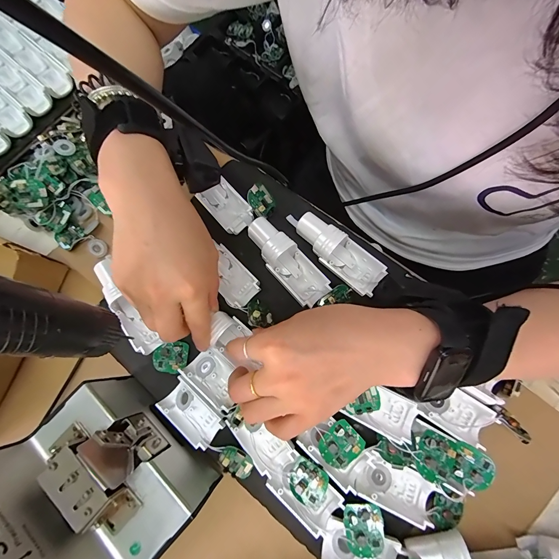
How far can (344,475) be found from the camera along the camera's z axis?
0.250 meters

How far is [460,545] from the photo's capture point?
0.229 meters

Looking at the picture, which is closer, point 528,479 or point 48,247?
point 528,479

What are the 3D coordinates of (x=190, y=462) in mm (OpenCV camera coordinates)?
(-75, 154, 255)

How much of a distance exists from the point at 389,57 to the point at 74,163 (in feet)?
1.079

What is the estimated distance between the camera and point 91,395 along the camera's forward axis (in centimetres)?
22.6

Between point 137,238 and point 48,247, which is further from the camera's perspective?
point 48,247

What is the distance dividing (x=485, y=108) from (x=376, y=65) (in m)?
0.083

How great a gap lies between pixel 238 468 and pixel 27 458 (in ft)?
0.506

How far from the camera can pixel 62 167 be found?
1.085 feet

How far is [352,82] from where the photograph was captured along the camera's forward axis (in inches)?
9.55

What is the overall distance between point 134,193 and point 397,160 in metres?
0.223

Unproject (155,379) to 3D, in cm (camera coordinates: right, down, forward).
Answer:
(-11.9, 9.5, 29.0)

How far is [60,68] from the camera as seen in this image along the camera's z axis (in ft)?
1.244

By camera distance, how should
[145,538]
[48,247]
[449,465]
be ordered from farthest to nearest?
[48,247] → [449,465] → [145,538]

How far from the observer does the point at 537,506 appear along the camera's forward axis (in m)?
0.247

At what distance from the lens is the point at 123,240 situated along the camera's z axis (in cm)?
20.9

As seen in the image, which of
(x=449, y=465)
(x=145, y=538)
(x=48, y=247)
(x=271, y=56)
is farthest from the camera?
(x=271, y=56)

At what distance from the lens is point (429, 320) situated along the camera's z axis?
0.193 m

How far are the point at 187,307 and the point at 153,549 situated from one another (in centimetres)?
15.9

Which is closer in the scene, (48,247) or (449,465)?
(449,465)

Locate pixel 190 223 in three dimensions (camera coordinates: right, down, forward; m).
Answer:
(-0.065, -0.041, 0.223)

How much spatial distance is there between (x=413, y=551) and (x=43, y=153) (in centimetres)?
51.3
